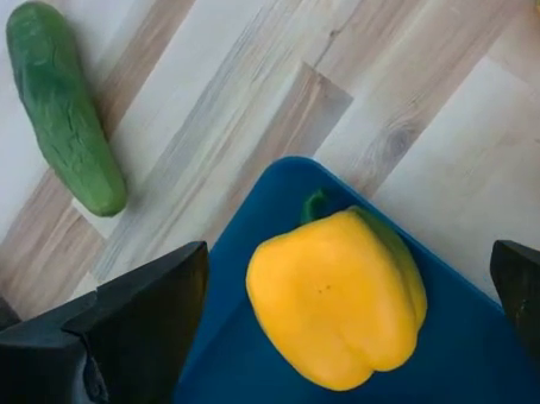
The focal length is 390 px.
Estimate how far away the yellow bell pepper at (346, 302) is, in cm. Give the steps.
True size ≈ 7.5 cm
Edges: (281, 234), (404, 362)
Apparent size = sqrt((404 - 281)^2 + (362 - 234)^2) = 178 px
Depth = focal length * true size / apparent size = 390 * 7.5 / 178 = 16.4 cm
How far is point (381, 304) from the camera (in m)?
0.160
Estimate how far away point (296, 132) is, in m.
0.241
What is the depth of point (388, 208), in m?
0.225
